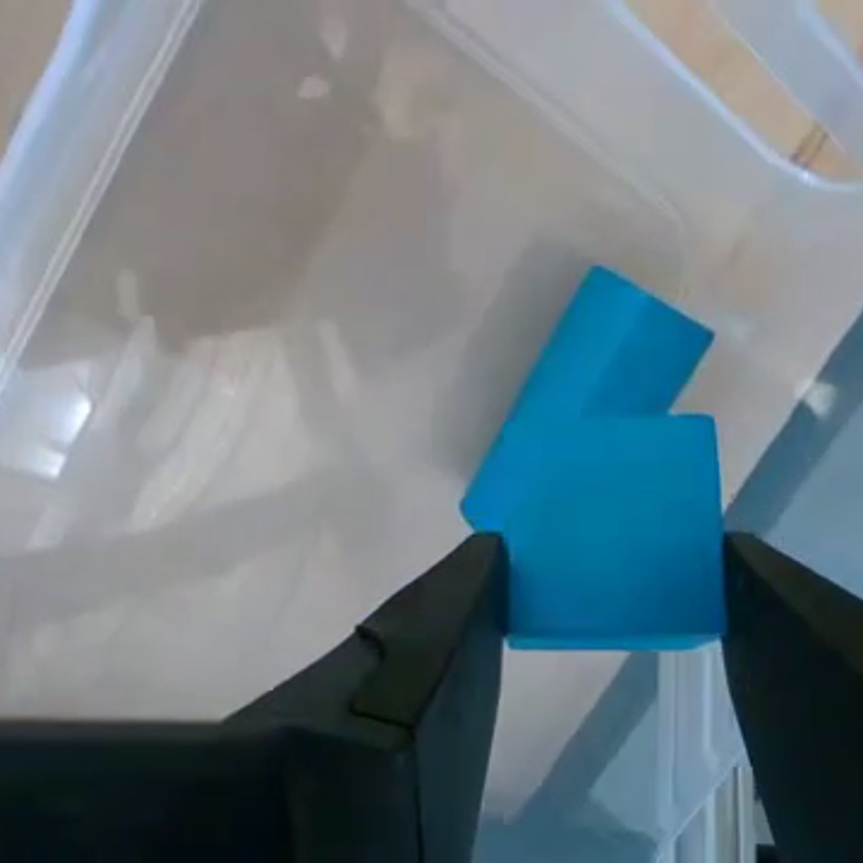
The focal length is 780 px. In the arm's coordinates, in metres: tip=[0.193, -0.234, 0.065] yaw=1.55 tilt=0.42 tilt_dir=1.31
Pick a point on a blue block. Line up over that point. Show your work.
Blue block: at (602, 504)
Going straight down, the gripper lands at: (618, 574)
Offset right in the image ≈ -0.002 m
Offset up in the image ≈ 0.012 m
Image right, in the arm's axes = (cos(yaw), sin(yaw)) = (cos(1.55), sin(1.55)) = (0.021, 1.000)
Image up, in the arm's axes = (-sin(yaw), cos(yaw)) = (-1.000, 0.021)
Move = offset right × image right + offset up × image up = -0.002 × (0.021, 1.000) + 0.012 × (-1.000, 0.021) = (-0.012, -0.002) m
Goal = tip + move = (0.193, -0.234) + (-0.012, -0.002) = (0.181, -0.236) m
Length of the move = √((-0.012)² + (-0.002)²) = 0.012 m
Lined up before the move (within 0.02 m)? 0.012 < 0.02, so yes
